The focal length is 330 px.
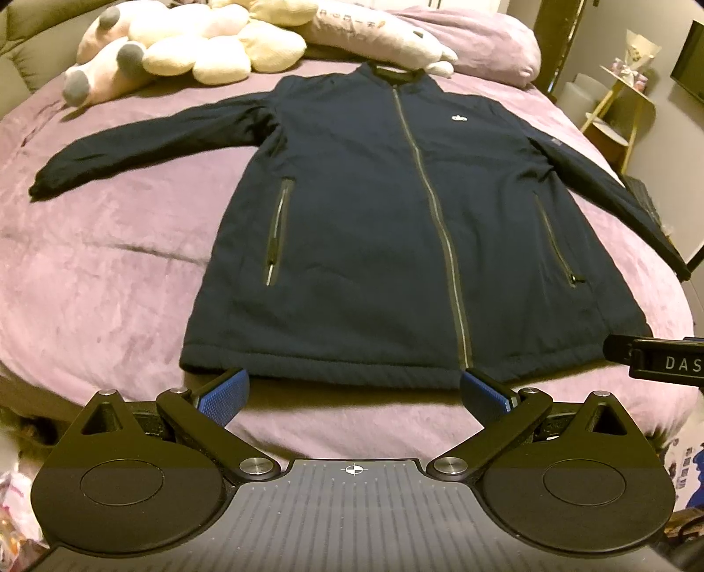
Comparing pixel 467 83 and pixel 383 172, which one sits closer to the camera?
pixel 383 172

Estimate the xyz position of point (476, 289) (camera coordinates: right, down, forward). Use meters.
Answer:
(0.127, -0.003, 0.322)

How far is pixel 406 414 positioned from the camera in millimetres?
264

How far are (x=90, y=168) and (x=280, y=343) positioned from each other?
44.5 cm

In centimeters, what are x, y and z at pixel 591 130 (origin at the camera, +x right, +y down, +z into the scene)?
(170.9, -116.1, 168.4)

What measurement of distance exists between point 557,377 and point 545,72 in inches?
151.86

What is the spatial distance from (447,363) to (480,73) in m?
0.997

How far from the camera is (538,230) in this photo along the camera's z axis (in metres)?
0.379

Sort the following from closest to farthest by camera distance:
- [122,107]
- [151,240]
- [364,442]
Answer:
1. [364,442]
2. [151,240]
3. [122,107]

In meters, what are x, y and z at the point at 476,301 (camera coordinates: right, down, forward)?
(0.124, 0.009, 0.315)

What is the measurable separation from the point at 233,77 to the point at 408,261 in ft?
2.117

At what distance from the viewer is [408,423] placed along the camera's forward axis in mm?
260

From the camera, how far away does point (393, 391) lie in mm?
274

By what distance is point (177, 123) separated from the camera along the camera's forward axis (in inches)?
16.96

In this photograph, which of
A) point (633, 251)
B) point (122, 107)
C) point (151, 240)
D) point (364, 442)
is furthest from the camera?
point (122, 107)

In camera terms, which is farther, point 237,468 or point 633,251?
point 633,251

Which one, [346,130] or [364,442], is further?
[346,130]

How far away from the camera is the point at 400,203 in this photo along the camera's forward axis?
0.381 metres

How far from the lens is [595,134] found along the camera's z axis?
1.681 m

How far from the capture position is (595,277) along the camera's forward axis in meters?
0.349

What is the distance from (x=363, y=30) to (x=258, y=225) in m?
0.732

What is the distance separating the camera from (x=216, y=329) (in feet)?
0.844

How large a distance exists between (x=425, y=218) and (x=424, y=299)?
0.113 meters
